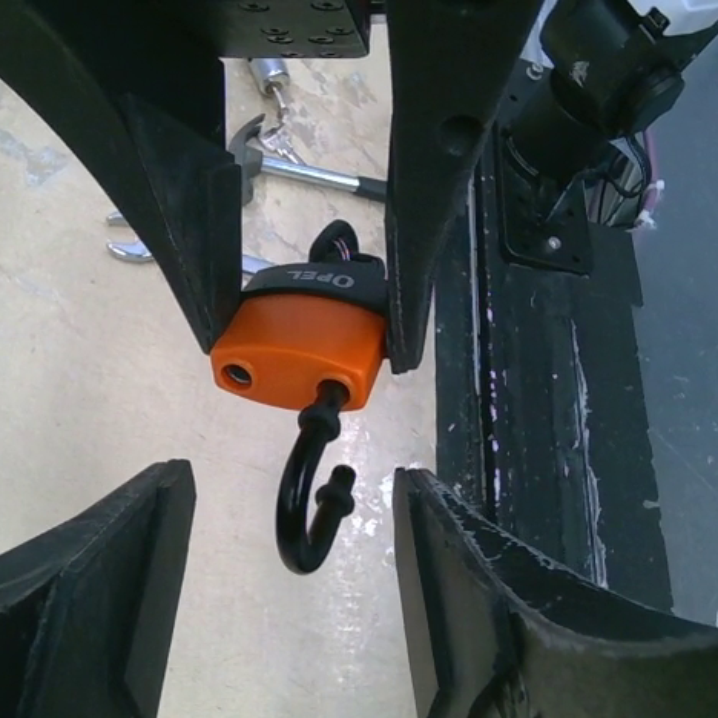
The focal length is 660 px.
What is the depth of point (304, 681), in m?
0.313
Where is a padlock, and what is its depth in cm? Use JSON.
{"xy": [299, 341], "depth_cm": 16.8}
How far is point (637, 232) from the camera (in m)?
0.503
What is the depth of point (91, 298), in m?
0.358
